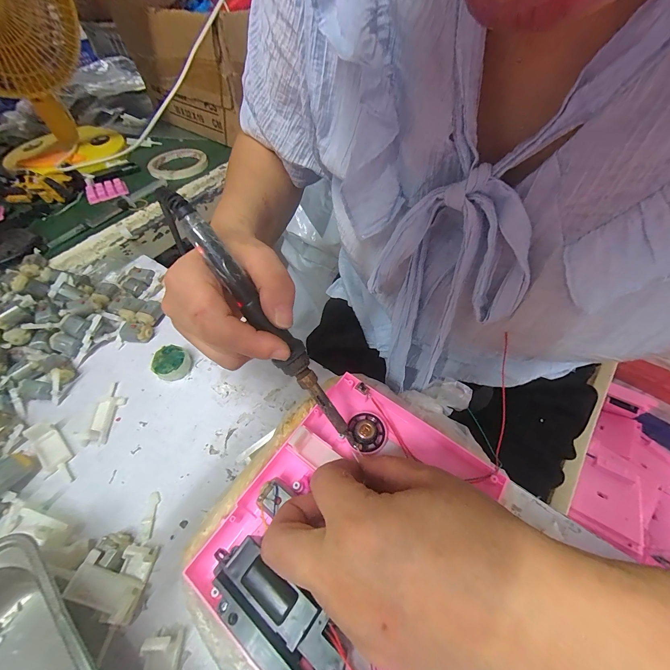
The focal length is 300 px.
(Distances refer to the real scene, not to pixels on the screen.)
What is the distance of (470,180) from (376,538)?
182mm

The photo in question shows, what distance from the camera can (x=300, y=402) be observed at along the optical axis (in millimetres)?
236

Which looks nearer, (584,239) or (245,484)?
(584,239)

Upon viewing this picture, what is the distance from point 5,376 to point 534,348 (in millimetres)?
460

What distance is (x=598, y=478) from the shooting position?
0.57 metres

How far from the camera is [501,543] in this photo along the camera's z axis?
11.4 cm

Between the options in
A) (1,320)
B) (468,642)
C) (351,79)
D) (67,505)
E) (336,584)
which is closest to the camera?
(468,642)

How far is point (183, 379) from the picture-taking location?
0.30 metres

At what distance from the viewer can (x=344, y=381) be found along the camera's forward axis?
24.3cm

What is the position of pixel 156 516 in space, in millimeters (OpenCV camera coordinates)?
(-134, 137, 229)

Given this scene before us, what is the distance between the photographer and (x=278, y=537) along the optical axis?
15.2 cm

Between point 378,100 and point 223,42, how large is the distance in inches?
18.27

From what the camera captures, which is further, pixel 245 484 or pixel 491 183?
pixel 245 484

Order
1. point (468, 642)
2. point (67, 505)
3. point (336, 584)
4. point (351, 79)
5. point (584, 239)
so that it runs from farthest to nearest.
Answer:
1. point (67, 505)
2. point (351, 79)
3. point (584, 239)
4. point (336, 584)
5. point (468, 642)

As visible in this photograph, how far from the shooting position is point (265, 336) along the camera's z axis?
0.18 m

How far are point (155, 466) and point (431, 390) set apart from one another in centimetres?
23.9

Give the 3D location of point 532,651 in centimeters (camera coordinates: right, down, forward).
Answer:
(6.4, 10.2, 9.9)

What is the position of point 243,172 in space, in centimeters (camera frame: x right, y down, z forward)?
(-9.3, -16.4, 30.9)

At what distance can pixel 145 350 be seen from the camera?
12.58 inches

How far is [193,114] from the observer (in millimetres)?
589

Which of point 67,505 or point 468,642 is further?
point 67,505

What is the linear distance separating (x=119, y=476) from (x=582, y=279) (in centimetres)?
35.2

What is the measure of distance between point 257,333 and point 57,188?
0.54 meters
